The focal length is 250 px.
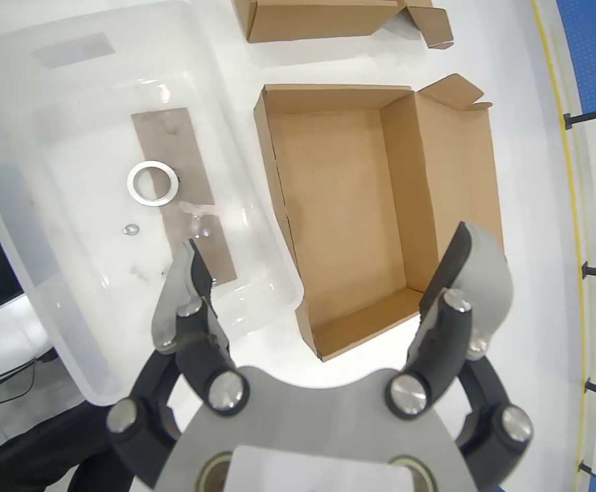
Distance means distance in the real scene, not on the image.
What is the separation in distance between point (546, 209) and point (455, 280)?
2.826 meters

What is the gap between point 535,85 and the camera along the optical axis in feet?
5.636

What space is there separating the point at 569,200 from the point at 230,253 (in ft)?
10.652

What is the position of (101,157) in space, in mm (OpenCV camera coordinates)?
(-210, -94, 258)

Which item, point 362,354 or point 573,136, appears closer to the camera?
point 362,354

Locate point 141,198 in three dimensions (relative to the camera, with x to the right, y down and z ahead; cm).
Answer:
(-16.8, -5.1, 26.8)

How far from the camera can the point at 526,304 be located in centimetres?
190.1

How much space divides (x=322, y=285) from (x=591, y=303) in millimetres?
3784

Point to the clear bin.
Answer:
[80,32]

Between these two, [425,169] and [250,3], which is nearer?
[250,3]

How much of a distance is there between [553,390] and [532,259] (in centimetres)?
147.4

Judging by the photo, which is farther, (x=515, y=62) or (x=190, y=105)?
(x=515, y=62)

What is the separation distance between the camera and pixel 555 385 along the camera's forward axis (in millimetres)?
2216

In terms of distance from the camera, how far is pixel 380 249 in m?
0.396

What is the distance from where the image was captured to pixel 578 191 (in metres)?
2.068

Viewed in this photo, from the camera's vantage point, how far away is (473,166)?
42.0 cm

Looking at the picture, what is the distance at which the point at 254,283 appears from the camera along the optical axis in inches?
13.12

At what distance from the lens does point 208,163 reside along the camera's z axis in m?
0.297
